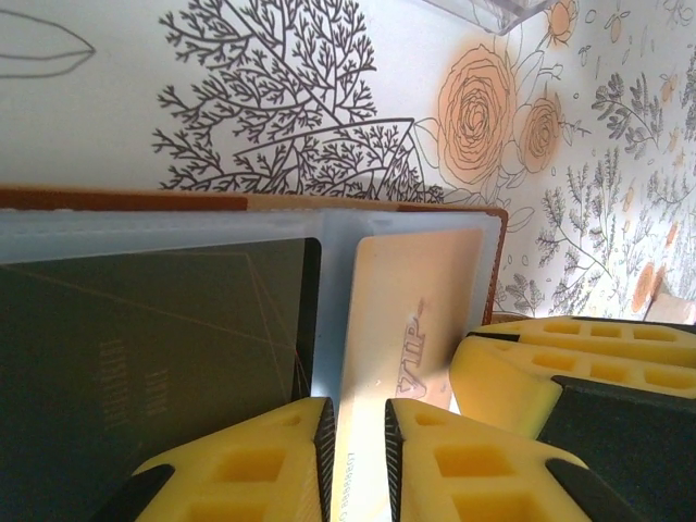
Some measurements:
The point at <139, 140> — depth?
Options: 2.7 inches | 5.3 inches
2.7 inches
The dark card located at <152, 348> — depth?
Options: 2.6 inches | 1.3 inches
2.6 inches
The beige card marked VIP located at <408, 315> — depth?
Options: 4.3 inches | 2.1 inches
4.3 inches
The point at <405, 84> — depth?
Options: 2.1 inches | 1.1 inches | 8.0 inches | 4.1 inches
4.1 inches
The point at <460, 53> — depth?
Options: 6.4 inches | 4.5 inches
4.5 inches
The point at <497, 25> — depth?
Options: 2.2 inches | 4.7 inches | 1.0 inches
4.7 inches
